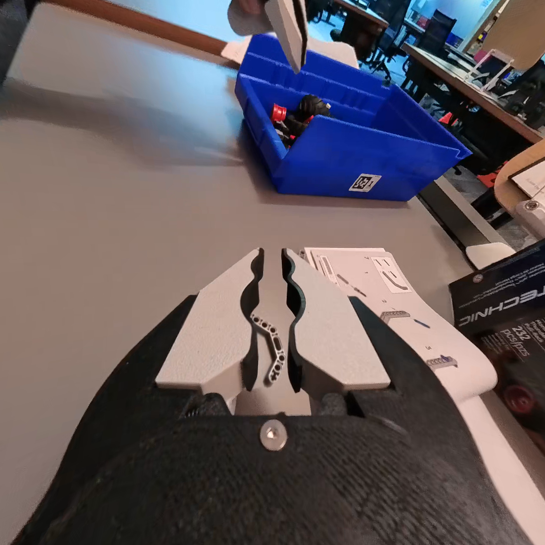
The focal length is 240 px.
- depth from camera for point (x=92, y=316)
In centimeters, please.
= 16
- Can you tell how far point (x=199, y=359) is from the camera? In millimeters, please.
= 70
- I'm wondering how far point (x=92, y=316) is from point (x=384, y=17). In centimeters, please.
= 465
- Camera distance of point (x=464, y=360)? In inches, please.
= 8
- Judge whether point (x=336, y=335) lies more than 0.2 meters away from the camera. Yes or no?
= no
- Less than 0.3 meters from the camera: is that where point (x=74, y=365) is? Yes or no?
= yes
